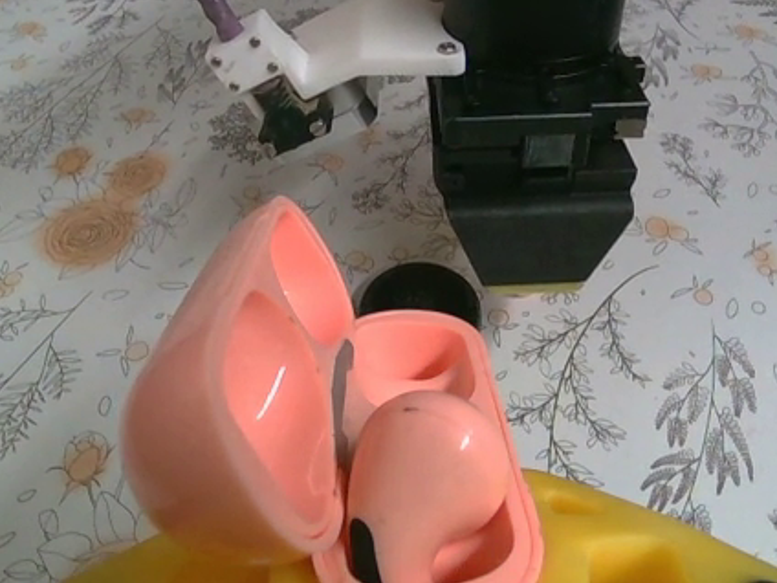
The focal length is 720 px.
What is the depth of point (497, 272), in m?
0.24
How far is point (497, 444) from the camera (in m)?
0.07
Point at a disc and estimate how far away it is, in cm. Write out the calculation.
Position in the image: (420, 294)
Opposite edges: (366, 285), (478, 299)
Size in the image = sqrt((478 - 366)^2 + (299 - 285)^2) = 113 px
True size ≈ 4.6 cm
Distance = focal length * true size / size in the image = 720 * 4.6 / 113 = 29.3 cm
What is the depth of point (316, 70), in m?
0.22
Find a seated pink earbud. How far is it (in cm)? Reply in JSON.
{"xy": [431, 475], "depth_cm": 6.2}
